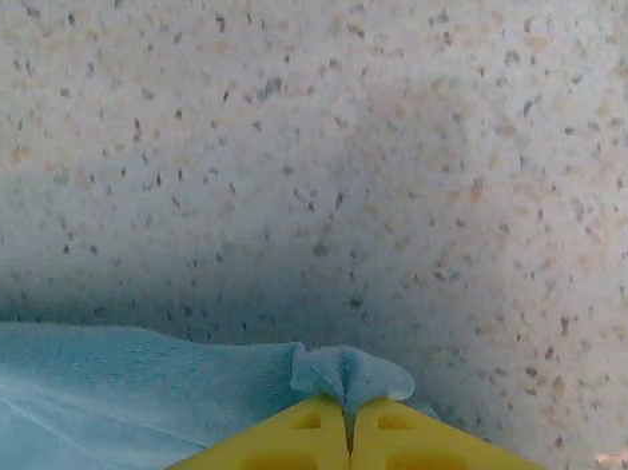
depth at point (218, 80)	137 mm.
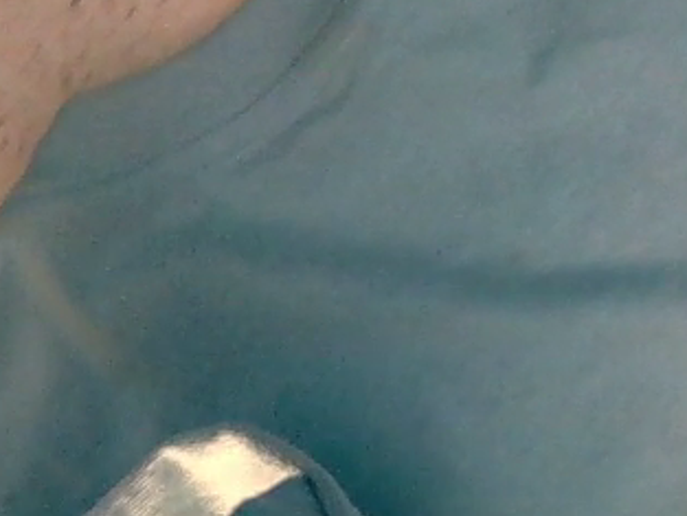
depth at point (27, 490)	202 mm.
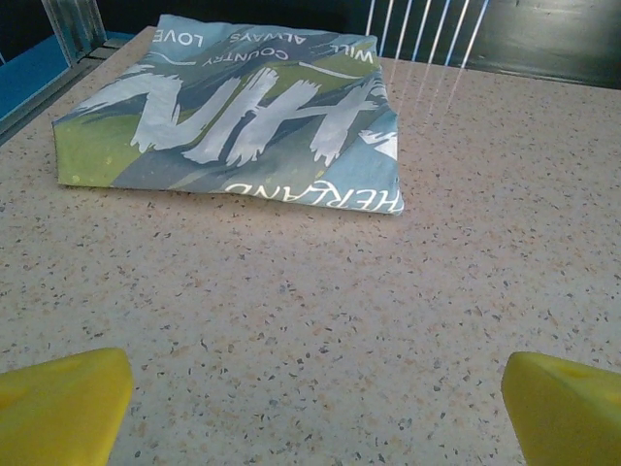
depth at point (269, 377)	166 mm.
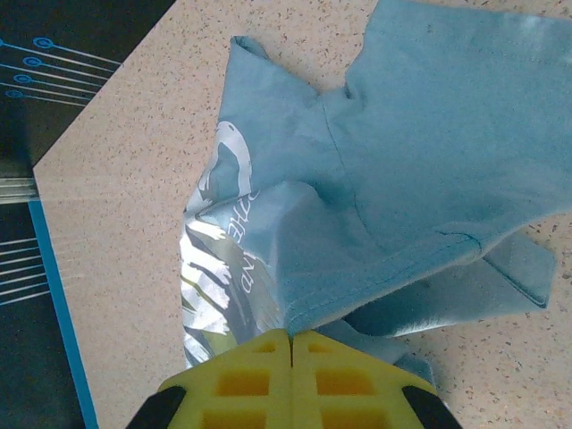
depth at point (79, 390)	672 mm.
